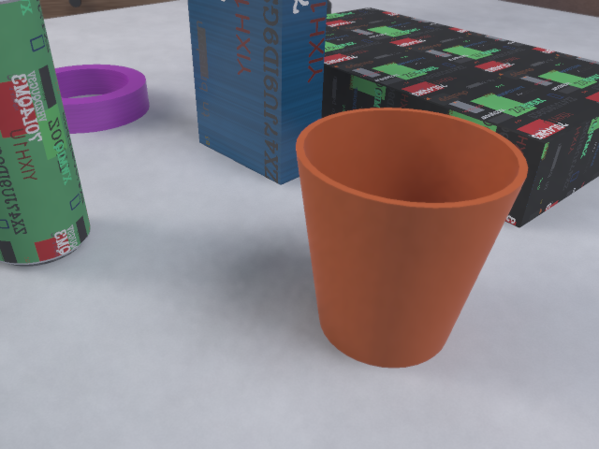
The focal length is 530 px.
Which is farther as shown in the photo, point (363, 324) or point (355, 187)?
point (355, 187)

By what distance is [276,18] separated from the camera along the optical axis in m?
0.30

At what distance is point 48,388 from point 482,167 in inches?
7.88

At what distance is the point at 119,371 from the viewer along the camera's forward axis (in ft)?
0.73

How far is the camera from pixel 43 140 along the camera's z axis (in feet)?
0.82

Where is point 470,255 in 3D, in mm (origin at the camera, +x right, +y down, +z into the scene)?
(61, 11, 190)

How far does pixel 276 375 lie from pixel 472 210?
10.7 cm

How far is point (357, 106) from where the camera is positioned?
39.1 cm

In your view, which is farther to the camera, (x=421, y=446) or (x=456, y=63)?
(x=456, y=63)

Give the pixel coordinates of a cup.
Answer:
(399,248)

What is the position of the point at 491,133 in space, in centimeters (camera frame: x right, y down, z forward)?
(7.9, -3.8, 22.0)

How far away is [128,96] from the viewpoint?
1.419ft

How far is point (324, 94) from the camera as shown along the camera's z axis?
1.357 feet

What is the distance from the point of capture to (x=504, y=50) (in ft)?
1.46

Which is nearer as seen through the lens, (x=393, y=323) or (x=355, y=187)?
(x=393, y=323)

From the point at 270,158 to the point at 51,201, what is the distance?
0.14m

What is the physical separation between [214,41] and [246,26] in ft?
0.12

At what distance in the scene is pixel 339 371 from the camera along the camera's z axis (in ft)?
0.74
